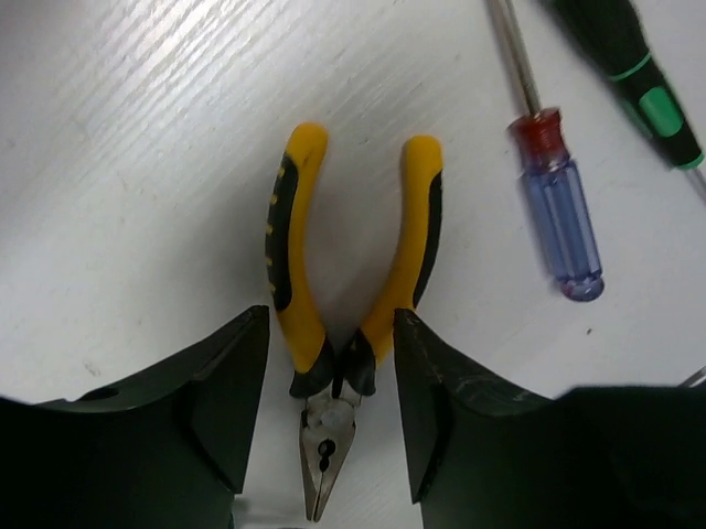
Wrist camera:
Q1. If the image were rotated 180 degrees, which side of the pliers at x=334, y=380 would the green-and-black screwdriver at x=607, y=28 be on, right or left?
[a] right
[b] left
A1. [b] left

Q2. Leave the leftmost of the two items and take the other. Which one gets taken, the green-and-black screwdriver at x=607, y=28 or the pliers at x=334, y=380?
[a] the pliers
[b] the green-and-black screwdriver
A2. [b] the green-and-black screwdriver

